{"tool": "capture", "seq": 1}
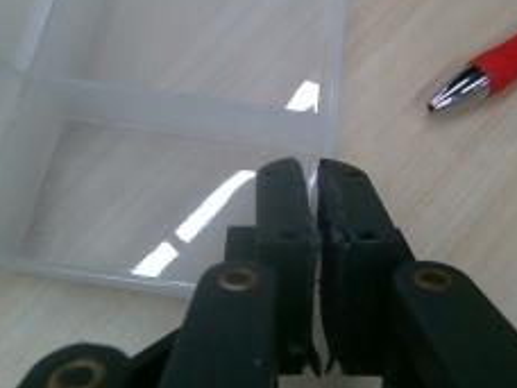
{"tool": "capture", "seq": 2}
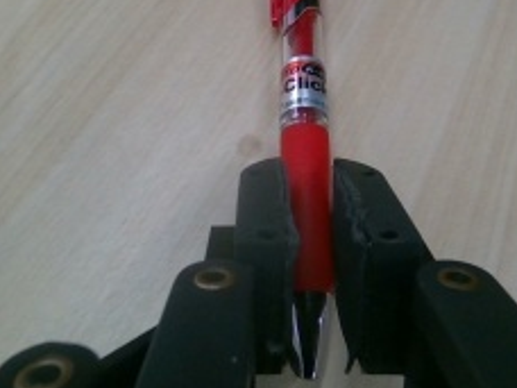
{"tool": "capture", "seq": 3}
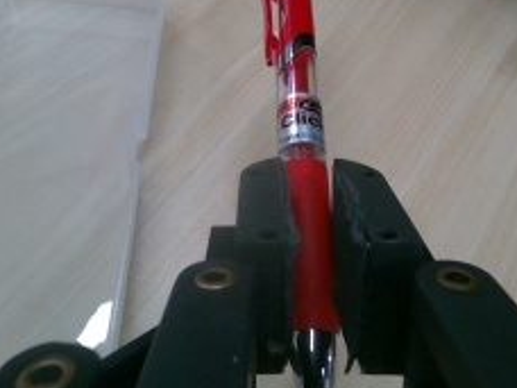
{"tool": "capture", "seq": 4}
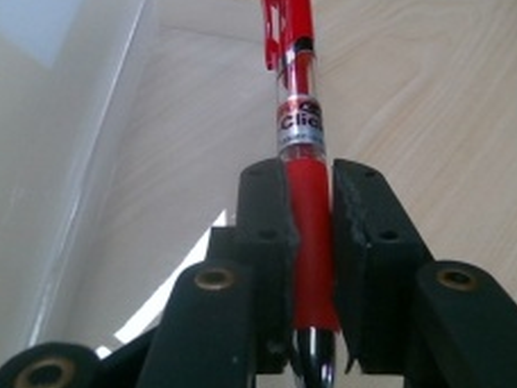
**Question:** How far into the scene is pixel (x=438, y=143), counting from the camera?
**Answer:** 206 millimetres.

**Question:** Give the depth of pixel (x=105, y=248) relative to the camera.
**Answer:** 163 millimetres.

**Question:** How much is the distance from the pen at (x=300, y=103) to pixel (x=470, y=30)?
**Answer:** 171 millimetres.

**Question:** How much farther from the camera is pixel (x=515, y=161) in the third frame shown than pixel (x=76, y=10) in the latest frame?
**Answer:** 40 millimetres.

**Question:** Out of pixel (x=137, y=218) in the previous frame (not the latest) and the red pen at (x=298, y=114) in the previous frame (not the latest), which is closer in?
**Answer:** The red pen at (x=298, y=114) in the previous frame (not the latest).

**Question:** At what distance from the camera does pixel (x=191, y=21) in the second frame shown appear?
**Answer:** 139 millimetres.

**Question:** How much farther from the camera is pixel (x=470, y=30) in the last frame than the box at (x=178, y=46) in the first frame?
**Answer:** 105 millimetres.

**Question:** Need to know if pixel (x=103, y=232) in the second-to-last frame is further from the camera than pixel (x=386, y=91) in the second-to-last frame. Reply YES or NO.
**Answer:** NO.

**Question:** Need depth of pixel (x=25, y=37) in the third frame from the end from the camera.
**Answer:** 133 millimetres.

